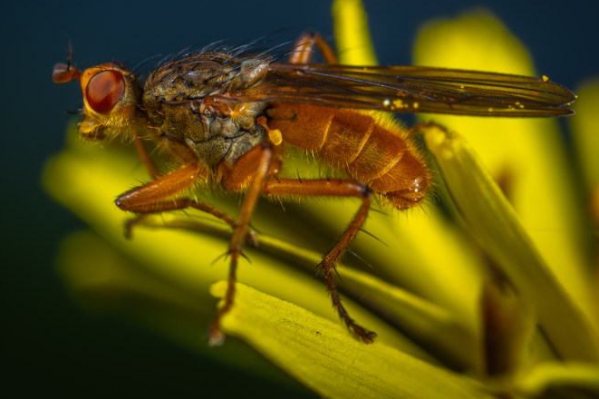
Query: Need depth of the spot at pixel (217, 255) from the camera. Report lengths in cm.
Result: 3.1 cm.
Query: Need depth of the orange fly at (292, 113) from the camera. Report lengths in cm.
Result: 2.9 cm.
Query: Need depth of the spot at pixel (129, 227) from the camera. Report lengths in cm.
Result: 3.0 cm.
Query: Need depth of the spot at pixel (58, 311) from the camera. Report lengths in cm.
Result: 3.2 cm.
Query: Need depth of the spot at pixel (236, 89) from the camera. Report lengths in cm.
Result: 2.9 cm.
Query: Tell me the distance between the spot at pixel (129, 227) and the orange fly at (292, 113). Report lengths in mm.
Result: Close to 4 mm.
